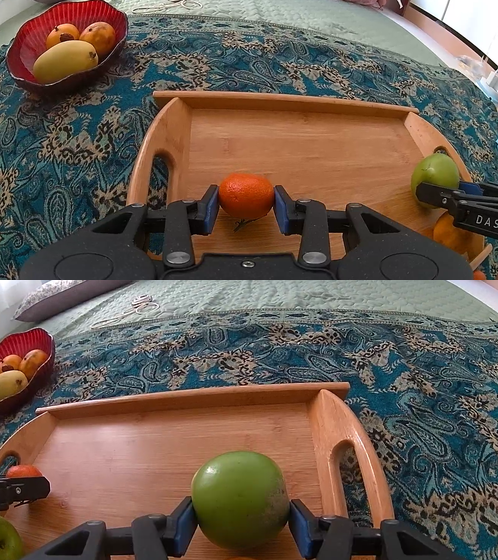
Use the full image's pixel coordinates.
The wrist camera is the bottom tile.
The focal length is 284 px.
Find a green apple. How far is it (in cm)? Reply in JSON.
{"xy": [241, 498], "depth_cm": 12.0}
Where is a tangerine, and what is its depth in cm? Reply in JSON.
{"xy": [23, 471], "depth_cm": 18.4}
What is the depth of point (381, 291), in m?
0.588
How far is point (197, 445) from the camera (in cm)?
24.4
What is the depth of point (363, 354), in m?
0.344
